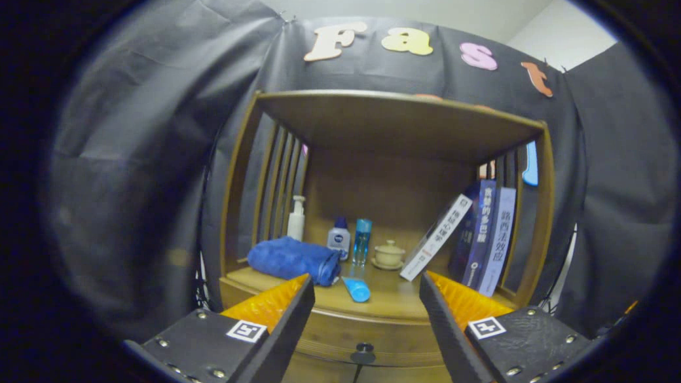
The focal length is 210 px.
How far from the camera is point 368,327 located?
0.831 feet

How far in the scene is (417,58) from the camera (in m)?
0.73

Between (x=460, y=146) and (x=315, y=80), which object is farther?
(x=315, y=80)

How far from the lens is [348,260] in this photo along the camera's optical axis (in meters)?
0.55

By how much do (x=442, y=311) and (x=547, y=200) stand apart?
0.32 metres

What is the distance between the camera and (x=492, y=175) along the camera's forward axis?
0.47 m

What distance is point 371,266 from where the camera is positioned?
1.726ft

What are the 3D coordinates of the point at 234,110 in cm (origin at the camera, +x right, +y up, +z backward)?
(-43.8, 36.8, -73.6)

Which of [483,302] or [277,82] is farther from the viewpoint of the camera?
[277,82]

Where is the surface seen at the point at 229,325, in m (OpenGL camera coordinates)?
(-0.052, -0.066, -0.067)

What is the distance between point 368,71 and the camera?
0.75 m

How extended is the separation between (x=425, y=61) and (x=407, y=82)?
19.0cm

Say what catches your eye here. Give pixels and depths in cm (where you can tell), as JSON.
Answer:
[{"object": "bench", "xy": [397, 296], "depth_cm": 33.5}, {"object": "lidded ceramic cup", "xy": [388, 255], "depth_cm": 48.5}, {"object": "small blue tube", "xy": [357, 289], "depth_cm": 30.8}, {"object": "clear blue bottle", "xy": [361, 241]}, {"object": "dark round knob", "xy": [364, 351], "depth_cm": 23.5}, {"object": "rolled blue towel", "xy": [291, 257], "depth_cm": 36.8}]

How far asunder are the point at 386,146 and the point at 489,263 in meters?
0.41

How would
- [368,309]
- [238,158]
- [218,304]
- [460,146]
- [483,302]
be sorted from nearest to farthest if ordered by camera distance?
[483,302] → [368,309] → [238,158] → [460,146] → [218,304]

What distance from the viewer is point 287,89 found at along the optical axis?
0.80m

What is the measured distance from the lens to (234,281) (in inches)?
12.56

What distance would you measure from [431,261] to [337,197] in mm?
359
